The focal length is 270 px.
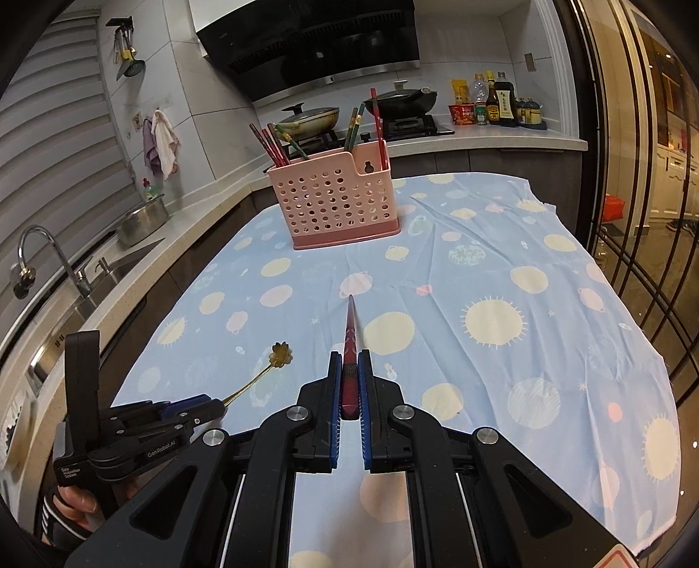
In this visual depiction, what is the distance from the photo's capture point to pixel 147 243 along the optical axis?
2.318ft

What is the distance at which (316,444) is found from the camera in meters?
0.07

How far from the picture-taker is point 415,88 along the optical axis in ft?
3.45

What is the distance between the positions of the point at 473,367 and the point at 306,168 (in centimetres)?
33.5

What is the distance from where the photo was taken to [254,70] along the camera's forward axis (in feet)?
2.97

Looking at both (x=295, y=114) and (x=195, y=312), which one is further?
(x=295, y=114)

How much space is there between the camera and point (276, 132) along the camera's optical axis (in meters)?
0.43

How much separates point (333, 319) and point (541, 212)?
1.335 ft

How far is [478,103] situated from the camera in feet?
3.11

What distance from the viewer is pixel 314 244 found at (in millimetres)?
447

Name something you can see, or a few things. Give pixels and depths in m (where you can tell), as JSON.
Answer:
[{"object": "lidded pan", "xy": [310, 116], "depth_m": 0.916}, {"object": "pale blue tablecloth", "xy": [502, 271], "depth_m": 0.292}, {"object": "dark red chopstick", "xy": [351, 332]}, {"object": "black wok", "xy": [404, 98], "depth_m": 0.808}]

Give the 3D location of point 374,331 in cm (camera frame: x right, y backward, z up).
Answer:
(2.4, -27.2, -3.8)

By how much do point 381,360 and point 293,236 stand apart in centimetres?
28.8

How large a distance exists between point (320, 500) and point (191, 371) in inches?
8.85

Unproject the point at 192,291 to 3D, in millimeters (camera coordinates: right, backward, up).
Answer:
(-296, -442, 4)

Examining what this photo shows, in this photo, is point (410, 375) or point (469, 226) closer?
point (410, 375)

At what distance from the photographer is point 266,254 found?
0.47 meters

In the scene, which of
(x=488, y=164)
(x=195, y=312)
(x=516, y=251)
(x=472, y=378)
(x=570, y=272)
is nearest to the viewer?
(x=472, y=378)
